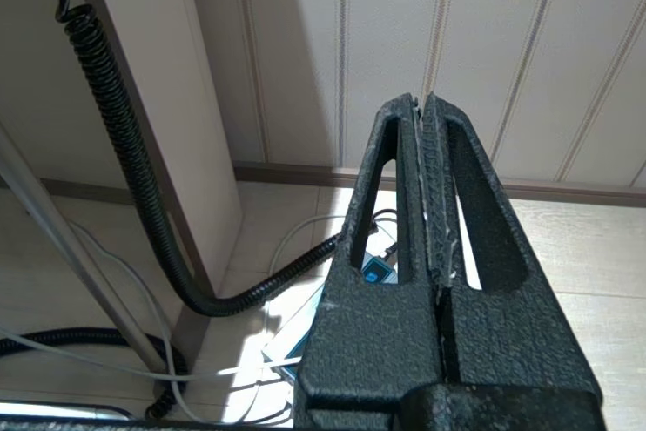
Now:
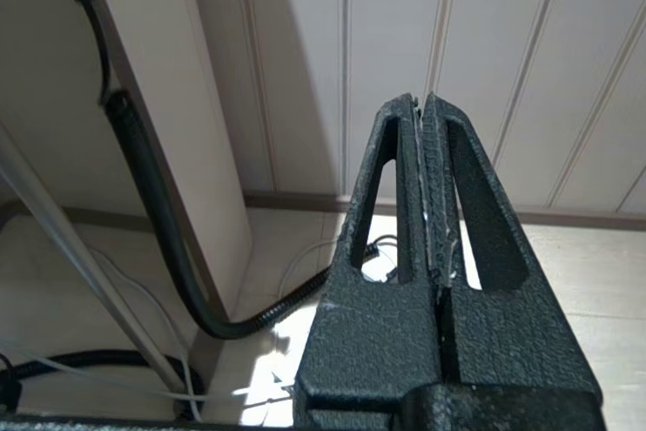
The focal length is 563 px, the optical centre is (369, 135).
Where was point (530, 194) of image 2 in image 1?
[537, 169]
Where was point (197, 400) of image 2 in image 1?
[179, 381]
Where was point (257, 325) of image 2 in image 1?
[246, 302]
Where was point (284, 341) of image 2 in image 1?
[275, 320]
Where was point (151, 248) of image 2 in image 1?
[134, 222]
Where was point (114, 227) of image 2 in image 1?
[95, 200]
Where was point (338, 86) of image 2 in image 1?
[335, 41]
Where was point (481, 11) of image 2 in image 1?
out of view
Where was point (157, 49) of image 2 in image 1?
out of view
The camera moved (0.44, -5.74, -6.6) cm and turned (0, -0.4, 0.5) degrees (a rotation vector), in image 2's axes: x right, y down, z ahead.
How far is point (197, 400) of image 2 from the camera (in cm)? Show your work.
Same point in image 1: (179, 381)
Lens distortion: small
Without the rotation = (179, 381) rotated by (0, 0.4, -0.5) degrees = (186, 382)
Disparity in y = 382 − 400 = -18 px
Pixels from centre = 382 − 135 = 247 px
Depth = (focal length × move down − pixels from centre × move ahead) / disparity = (563 × (-5.74) − 247 × (-6.6)) / (-18) = (-3231.62 − (-1630.2)) / (-18) = -1601.42 / (-18) = 89.0 cm
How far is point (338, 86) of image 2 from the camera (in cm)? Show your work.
Same point in image 1: (335, 41)
Lens distortion: small
Without the rotation = (335, 41) rotated by (0, 0.4, -0.5) degrees = (338, 41)
Disparity in y = 41 − 86 = -45 px
Pixels from centre = 41 − 135 = -94 px
Depth = (focal length × move down − pixels from centre × move ahead) / disparity = (563 × (-5.74) − (-94) × (-6.6)) / (-45) = (-3231.62 − 620.4) / (-45) = -3852.02 / (-45) = 85.6 cm
